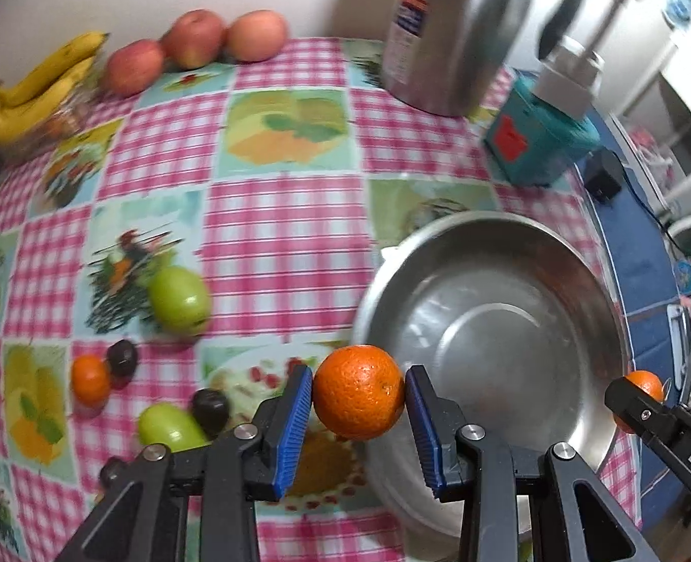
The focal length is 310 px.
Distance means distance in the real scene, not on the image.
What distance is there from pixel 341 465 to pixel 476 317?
0.460 ft

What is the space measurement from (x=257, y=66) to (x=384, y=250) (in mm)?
271

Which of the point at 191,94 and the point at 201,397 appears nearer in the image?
the point at 201,397

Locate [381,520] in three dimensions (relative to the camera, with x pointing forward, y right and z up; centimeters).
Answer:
(16.0, 2.2, -15.7)

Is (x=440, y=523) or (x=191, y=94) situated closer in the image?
(x=440, y=523)

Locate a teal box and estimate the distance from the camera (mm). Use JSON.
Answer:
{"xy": [538, 136], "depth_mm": 203}

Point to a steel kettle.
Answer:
(457, 20)

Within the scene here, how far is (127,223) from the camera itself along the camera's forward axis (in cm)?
21.3

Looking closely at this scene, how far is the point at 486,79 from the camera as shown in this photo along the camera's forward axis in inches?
9.60

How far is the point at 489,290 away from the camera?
0.221 meters

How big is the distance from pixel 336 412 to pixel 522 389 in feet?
0.552

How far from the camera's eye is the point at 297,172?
0.787 feet

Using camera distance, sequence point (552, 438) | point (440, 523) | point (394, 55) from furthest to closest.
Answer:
point (394, 55), point (552, 438), point (440, 523)

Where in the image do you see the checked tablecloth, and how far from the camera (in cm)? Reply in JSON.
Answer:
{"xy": [279, 238], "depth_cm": 21.9}

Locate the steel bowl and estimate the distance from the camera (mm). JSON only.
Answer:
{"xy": [579, 299], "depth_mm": 211}

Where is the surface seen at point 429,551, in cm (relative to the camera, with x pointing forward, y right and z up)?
(14.8, 5.6, -18.4)

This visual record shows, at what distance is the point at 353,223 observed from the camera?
0.229 m

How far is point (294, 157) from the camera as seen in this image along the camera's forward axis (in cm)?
24.4

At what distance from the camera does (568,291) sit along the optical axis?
216mm

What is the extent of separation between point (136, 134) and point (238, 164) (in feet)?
0.453

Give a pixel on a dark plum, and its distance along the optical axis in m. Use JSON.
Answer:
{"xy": [210, 408], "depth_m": 0.160}

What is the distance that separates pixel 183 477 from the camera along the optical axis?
0.059 m

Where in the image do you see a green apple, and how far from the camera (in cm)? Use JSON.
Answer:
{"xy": [180, 300], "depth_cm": 16.5}
